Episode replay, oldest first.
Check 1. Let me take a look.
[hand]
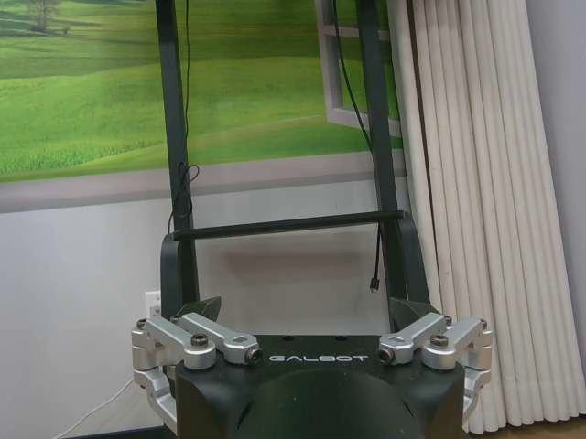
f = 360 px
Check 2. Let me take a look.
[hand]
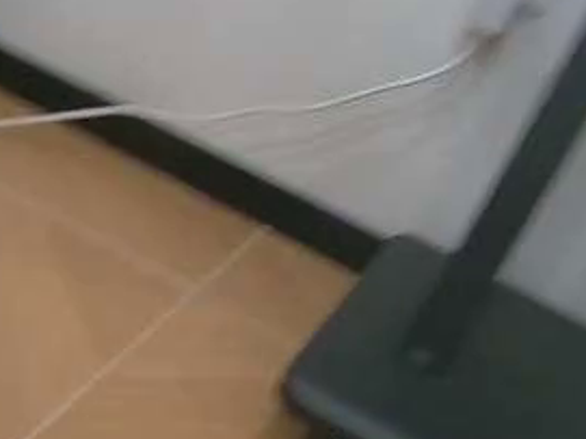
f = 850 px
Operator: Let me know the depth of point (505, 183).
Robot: ~69.4 centimetres.
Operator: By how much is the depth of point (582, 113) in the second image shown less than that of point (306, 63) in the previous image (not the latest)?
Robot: 36.3 centimetres.
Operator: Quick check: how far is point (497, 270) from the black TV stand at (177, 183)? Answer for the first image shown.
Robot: ~83.2 centimetres.
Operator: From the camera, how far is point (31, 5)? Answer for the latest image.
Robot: ~110.2 centimetres.
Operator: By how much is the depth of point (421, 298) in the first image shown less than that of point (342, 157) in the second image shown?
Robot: 29.6 centimetres.
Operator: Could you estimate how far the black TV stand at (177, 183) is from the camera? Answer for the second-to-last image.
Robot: ~87.8 centimetres.
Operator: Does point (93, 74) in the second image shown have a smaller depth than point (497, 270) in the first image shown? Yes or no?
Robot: No.
